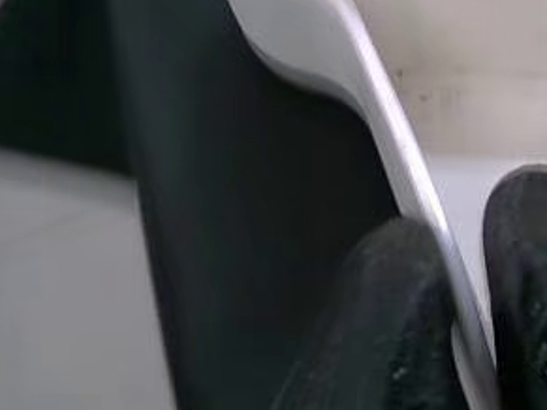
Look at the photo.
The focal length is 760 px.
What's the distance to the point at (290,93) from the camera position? Around 6.5in
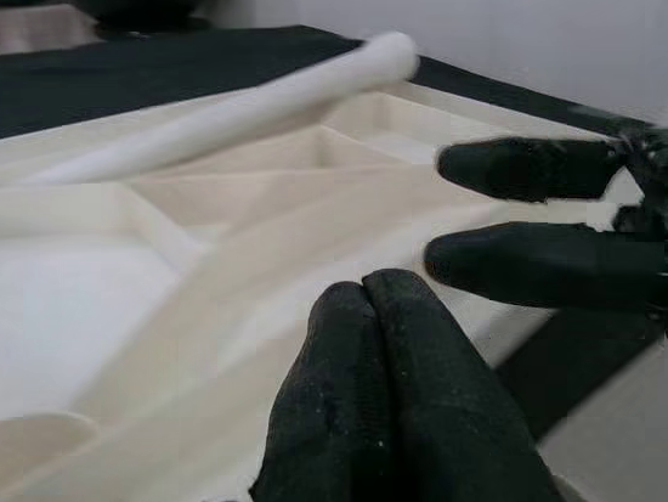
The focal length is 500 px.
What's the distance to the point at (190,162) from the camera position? Around 15.9in
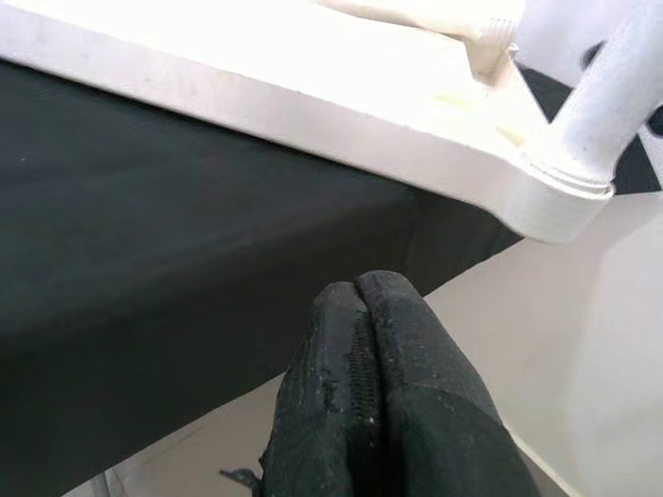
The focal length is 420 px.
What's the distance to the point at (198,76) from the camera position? Around 10.8in
